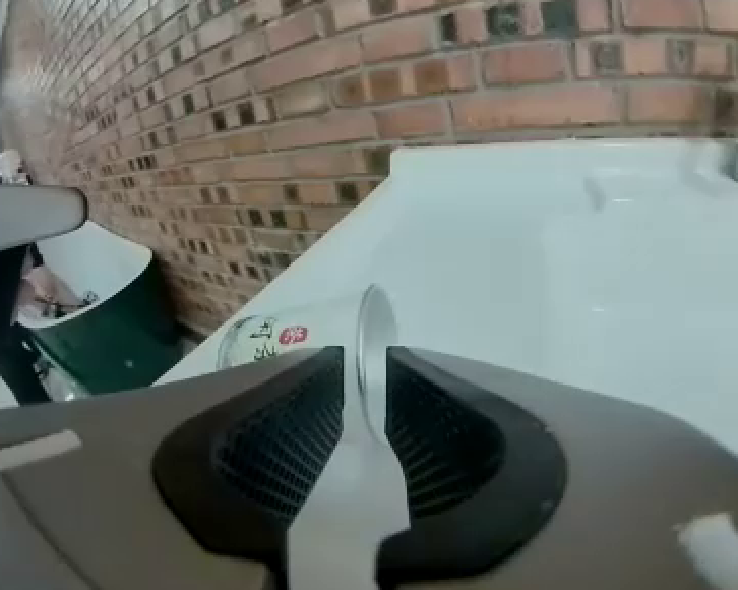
Taking depth into account, what's the distance between the spot at pixel <454, 226> and the spot at pixel <265, 98>? (in mm) Number only.
=> 443
Taking depth into account, what's the distance between the spot at pixel <560, 151> and the spot at pixel <499, 94>? (in mm) Number only.
=> 114
Taking depth into account, what's the distance between the spot at pixel <297, 200> and the spot at pixel <482, 190>? (in mm) Number only.
=> 392
